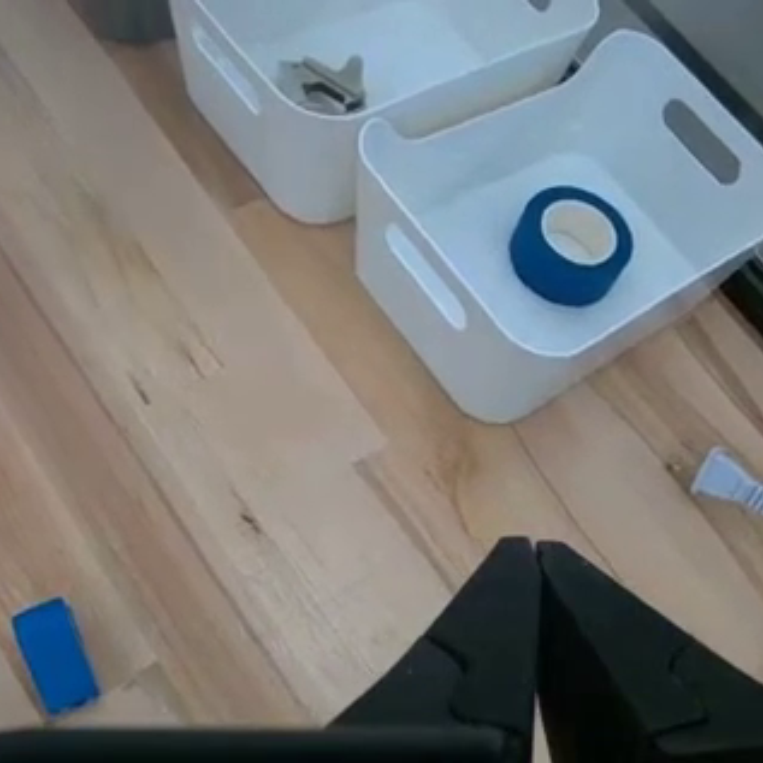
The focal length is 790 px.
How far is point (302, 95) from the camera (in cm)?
41.5
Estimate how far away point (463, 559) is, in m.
0.350
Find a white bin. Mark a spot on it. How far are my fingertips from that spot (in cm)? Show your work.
Where the fingertips would meet: pixel (539, 569), depth ≈ 10.9 cm
White bin: pixel (504, 345), depth ≈ 31.6 cm
Ahead = object depth − fingertip depth = 31.6 − 10.9 = 20.7 cm
Right of the fingertips ≈ 0.6 cm
Down from the fingertips ≈ -5.5 cm
Distance = √(ahead² + right² + down²) = √(20.7² + 0.6² + (-5.5)²) = 21.4 cm
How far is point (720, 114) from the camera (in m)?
0.406
